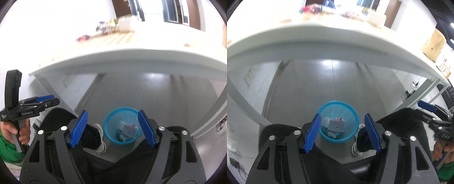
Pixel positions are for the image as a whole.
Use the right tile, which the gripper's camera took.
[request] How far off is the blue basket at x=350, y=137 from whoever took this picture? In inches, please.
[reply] 18.6 in
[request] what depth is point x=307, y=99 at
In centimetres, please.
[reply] 85.5 cm
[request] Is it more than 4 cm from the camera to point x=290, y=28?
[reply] Yes
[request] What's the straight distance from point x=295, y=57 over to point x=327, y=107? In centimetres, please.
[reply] 50.3 cm
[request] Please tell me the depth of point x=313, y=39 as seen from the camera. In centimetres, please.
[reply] 9.9 cm
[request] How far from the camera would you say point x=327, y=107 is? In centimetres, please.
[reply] 60.1 cm
